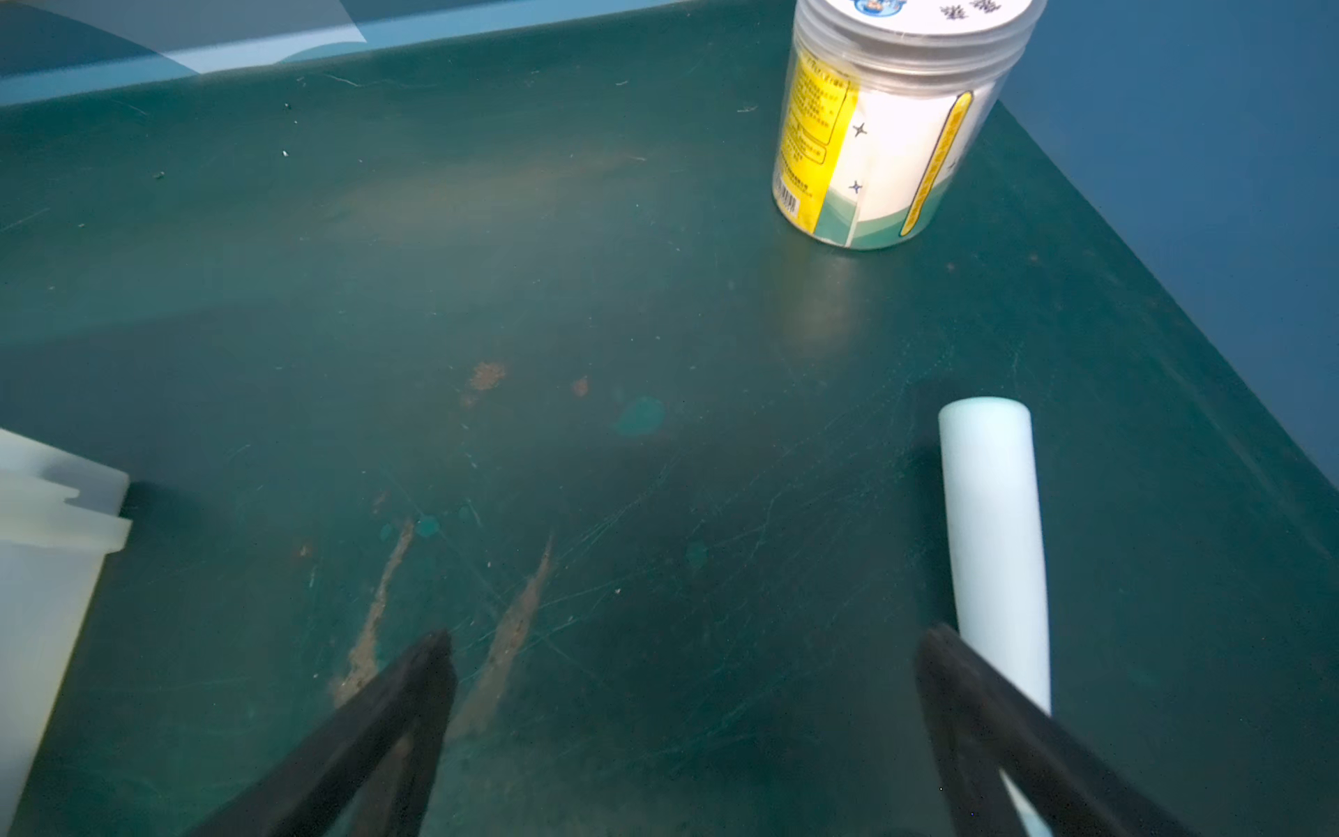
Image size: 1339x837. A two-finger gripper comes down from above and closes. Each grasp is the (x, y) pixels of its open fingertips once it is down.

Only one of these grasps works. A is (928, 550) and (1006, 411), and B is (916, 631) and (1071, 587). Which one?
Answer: B

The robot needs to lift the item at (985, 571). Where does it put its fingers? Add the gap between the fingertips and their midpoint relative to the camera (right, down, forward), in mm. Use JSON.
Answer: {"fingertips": [[910, 534], [1052, 548]], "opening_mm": 46, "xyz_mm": [104, 47, 157]}

